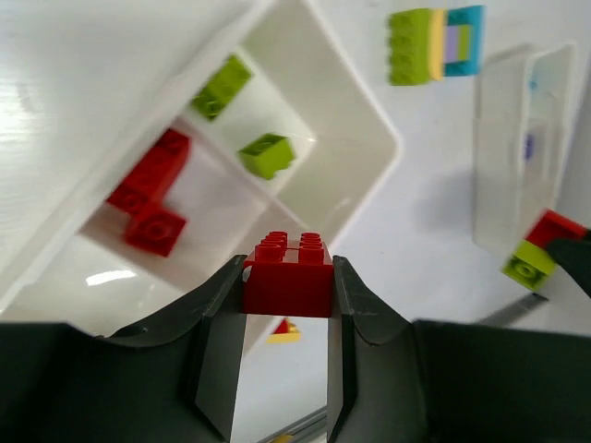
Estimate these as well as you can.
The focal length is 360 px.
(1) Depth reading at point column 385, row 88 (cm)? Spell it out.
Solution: thirty-six centimetres
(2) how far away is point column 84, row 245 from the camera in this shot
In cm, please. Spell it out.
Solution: twenty-five centimetres
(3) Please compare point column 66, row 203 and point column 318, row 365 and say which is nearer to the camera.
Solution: point column 66, row 203
